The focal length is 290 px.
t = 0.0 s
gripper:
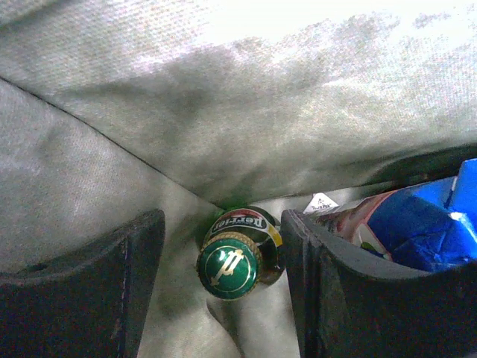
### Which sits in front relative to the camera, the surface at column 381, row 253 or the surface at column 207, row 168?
the surface at column 381, row 253

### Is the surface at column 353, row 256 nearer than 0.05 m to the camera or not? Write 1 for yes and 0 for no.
0

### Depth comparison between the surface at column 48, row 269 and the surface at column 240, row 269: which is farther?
the surface at column 240, row 269

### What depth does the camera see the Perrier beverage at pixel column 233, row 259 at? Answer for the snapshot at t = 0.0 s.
0.121 m

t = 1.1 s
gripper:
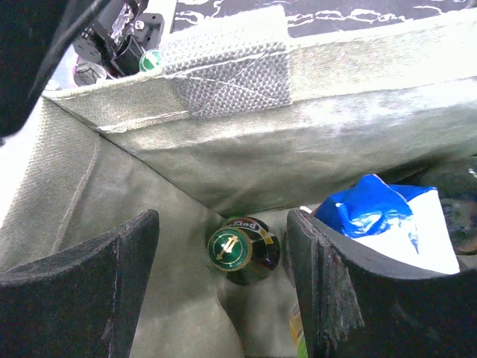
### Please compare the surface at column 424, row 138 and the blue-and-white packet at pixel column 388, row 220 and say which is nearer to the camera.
the blue-and-white packet at pixel column 388, row 220

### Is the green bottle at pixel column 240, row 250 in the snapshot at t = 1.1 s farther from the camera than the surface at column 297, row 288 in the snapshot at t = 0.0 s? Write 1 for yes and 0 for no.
1

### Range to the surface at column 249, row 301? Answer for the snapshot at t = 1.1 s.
0.346 m

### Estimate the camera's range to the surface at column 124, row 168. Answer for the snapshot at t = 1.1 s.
0.135 m

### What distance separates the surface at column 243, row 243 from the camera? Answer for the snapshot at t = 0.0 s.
0.124 m

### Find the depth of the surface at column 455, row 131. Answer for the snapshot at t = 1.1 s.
0.154 m

